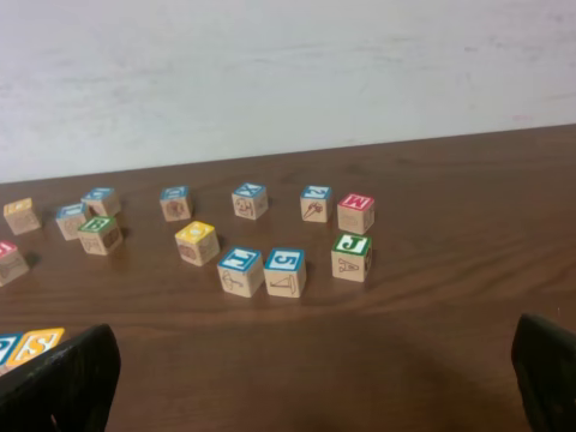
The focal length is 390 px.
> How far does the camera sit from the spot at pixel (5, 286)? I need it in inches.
Around 16 inches.
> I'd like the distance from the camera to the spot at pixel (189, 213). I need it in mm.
474 millimeters from the camera.
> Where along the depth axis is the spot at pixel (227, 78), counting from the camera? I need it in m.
0.56 meters.
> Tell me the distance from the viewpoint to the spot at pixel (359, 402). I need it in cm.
Estimated at 25 centimeters.
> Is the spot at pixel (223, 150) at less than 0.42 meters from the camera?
no
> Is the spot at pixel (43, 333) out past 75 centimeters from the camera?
no
